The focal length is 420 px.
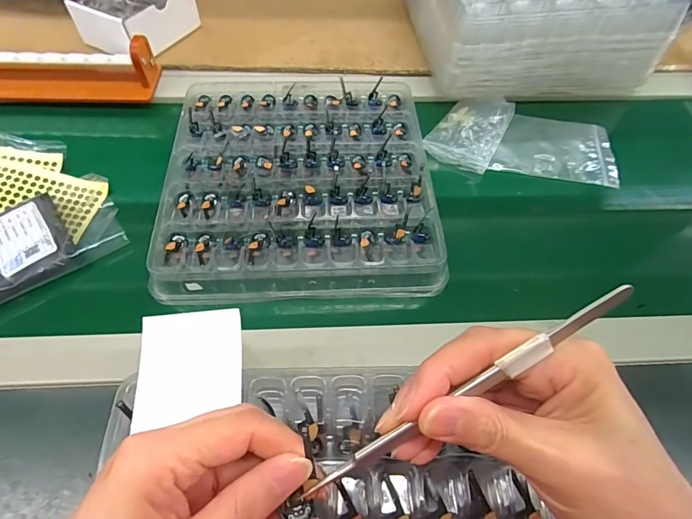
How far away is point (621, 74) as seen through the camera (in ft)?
1.622

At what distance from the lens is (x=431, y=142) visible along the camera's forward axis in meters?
0.481

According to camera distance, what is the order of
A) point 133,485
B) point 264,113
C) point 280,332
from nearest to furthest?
point 133,485
point 280,332
point 264,113

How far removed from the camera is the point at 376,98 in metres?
0.490

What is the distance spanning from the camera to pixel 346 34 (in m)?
0.585

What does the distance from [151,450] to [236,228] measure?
25.0 cm

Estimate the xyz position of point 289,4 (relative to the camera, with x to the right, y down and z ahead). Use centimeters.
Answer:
(-8.3, -37.6, 62.1)

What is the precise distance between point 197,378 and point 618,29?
1.771 feet

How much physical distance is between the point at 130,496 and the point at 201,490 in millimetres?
40

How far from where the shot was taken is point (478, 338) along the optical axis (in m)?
0.168

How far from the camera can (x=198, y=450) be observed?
6.58 inches

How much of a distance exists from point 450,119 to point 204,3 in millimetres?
396

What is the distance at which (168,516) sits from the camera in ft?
0.528

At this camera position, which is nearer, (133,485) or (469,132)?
(133,485)

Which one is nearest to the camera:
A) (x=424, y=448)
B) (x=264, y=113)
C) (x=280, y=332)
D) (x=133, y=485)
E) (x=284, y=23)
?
(x=133, y=485)

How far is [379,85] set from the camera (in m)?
0.490

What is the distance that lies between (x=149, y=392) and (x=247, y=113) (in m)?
0.325

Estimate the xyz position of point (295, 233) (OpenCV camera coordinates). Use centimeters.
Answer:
(-4.6, -2.3, 38.0)

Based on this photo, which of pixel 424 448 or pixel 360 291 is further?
pixel 360 291

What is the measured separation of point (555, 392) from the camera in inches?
6.66

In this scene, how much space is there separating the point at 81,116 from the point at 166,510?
0.550 metres

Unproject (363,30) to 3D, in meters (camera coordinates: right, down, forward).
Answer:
(0.023, -0.320, 0.591)

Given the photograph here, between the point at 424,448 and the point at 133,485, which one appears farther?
the point at 424,448
